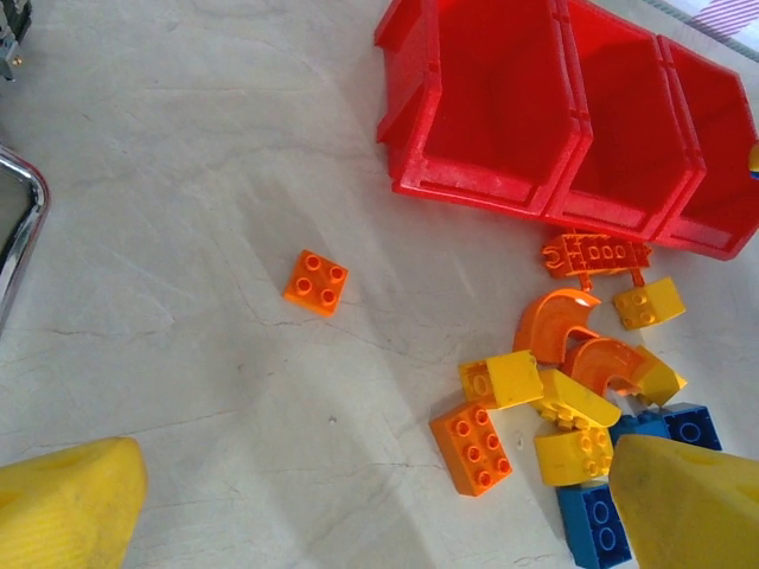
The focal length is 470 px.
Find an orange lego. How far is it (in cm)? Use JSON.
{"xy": [317, 281], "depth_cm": 27.9}
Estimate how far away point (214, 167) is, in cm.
28.4
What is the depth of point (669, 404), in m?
0.37
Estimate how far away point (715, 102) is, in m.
0.46
